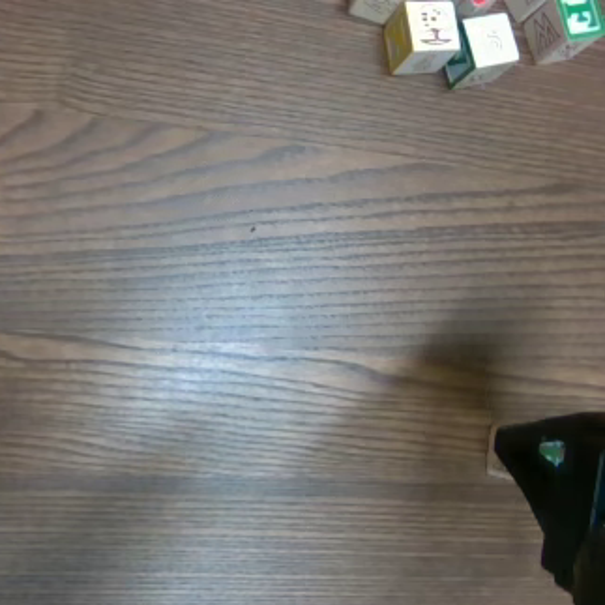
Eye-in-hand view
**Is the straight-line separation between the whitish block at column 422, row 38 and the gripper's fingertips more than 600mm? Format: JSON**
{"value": false}

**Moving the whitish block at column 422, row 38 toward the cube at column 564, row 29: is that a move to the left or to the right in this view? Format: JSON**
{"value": "right"}

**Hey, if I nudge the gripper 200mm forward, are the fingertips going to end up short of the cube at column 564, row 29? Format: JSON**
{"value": true}

